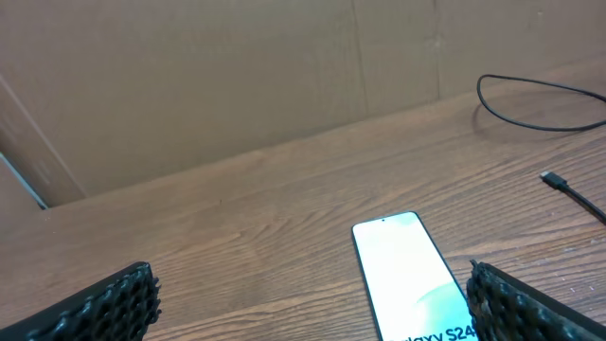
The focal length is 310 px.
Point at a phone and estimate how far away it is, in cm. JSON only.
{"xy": [418, 298], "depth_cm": 25.5}
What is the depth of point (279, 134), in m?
0.641
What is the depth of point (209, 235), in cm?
41.9
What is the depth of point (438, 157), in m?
0.441
